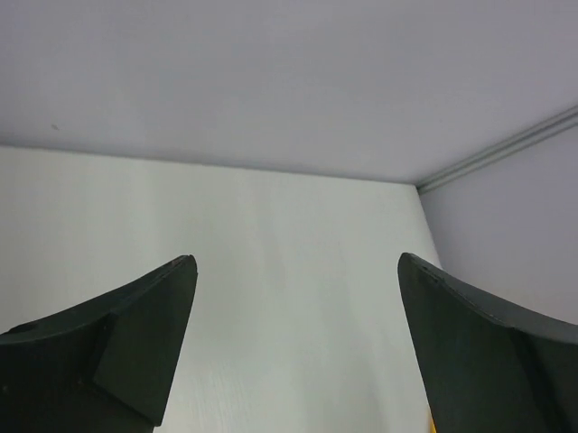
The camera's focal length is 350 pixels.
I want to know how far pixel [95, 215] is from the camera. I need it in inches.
18.2 inches

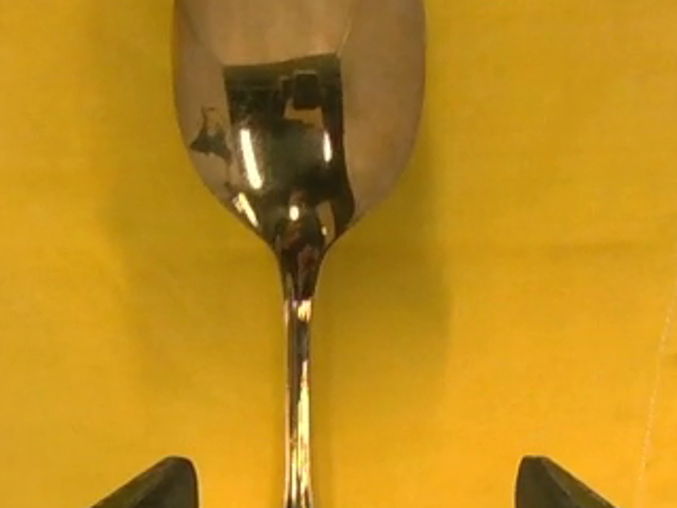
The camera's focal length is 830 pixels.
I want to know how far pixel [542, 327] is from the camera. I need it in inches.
7.0 inches

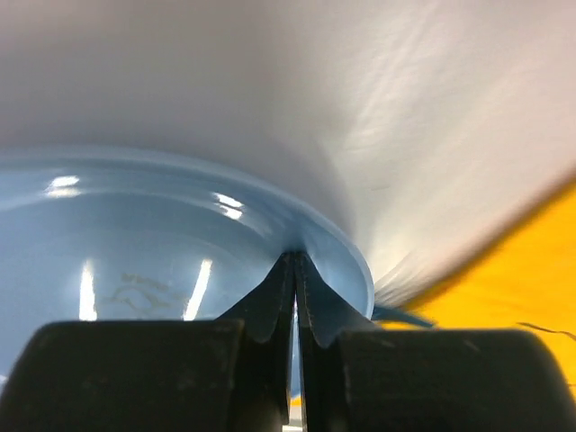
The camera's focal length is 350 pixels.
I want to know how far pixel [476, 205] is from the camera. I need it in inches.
5.1 inches

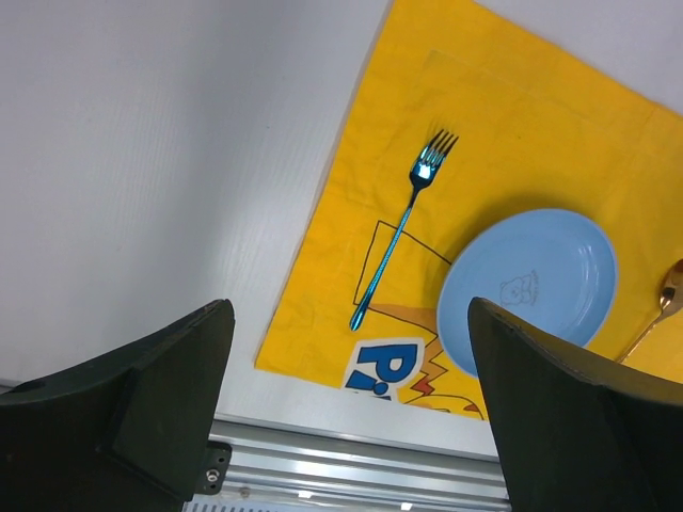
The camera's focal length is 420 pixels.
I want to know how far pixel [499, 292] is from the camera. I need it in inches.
17.3 inches

